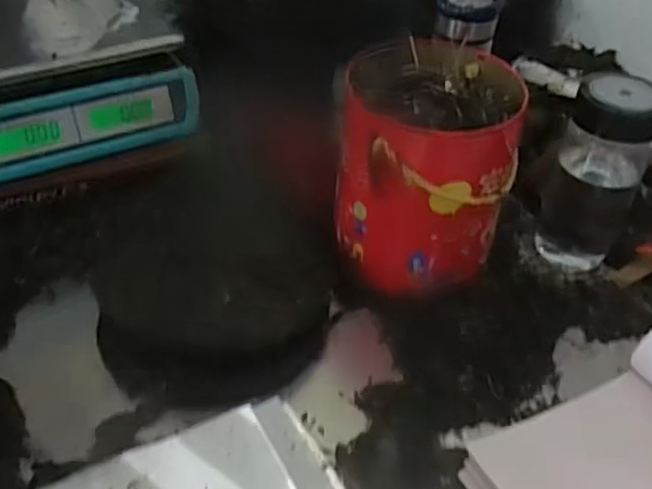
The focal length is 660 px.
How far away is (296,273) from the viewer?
1.915ft

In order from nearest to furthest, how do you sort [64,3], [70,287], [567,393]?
[567,393] < [70,287] < [64,3]

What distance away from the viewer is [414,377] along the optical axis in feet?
1.825

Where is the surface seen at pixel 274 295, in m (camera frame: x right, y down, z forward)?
(-0.043, 0.042, 0.551)

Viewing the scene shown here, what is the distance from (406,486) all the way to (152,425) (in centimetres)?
19.7

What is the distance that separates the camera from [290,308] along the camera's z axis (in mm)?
538

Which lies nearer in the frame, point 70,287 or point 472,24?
point 70,287

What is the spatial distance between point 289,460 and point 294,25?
1.632 ft

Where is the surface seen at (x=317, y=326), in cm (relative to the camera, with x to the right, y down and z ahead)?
(-0.7, 7.0, 56.8)

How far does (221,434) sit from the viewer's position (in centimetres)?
47.9

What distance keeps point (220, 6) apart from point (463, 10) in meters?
0.271

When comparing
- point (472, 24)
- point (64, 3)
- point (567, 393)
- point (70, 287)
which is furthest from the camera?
point (64, 3)

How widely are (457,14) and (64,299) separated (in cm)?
47.7

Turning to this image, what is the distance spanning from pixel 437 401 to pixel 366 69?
0.290 meters

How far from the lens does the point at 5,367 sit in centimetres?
54.5

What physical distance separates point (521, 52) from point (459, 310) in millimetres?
502

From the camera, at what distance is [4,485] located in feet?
1.525

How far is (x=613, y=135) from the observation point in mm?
582

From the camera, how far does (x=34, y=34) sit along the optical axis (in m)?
0.900

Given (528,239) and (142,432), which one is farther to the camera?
(528,239)

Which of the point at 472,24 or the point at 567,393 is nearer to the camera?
the point at 567,393

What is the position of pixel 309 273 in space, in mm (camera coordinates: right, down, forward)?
(-15, 26, 589)

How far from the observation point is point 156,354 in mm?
527
